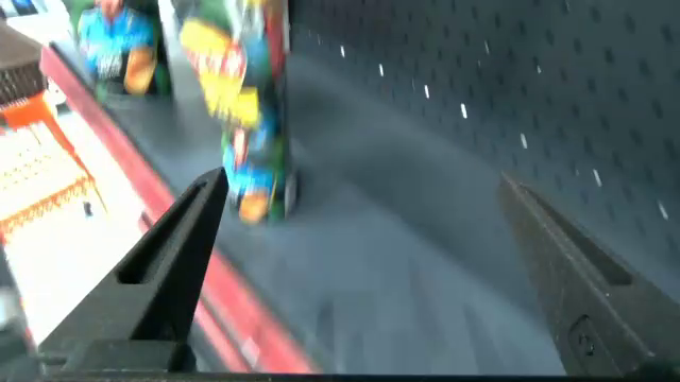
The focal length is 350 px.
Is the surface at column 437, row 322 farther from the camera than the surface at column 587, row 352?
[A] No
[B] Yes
[B] Yes
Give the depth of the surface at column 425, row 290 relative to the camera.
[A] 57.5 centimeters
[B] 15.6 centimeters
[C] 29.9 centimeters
[C] 29.9 centimeters
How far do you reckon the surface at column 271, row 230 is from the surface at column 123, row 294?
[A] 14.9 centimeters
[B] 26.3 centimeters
[B] 26.3 centimeters
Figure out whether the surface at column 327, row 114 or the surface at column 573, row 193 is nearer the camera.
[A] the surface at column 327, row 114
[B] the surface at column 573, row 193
[B] the surface at column 573, row 193
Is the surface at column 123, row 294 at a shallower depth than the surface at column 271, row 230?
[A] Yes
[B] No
[A] Yes
